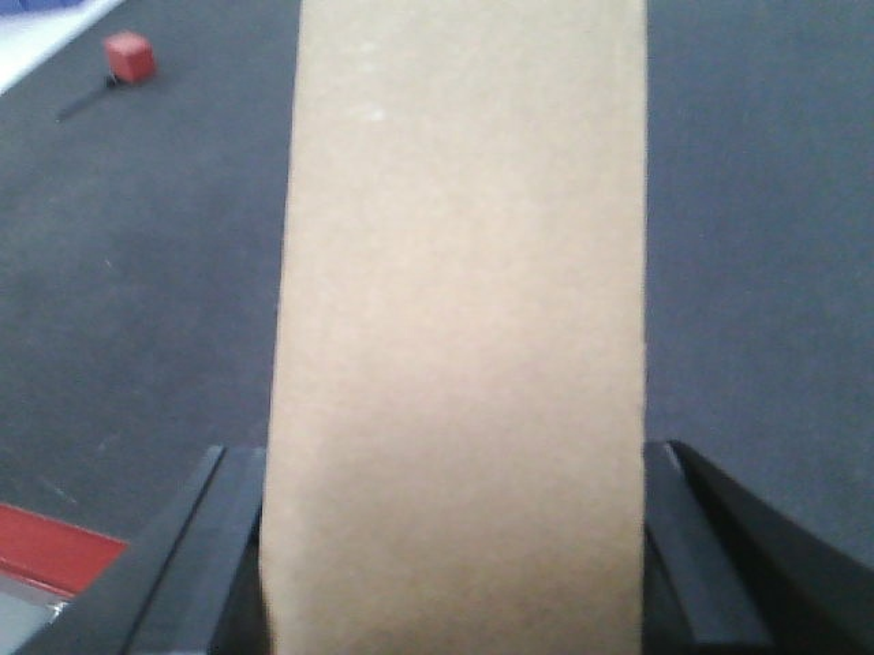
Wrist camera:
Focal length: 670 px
| the small red block width | 4.7 cm |
| the small red block camera depth | 73.0 cm |
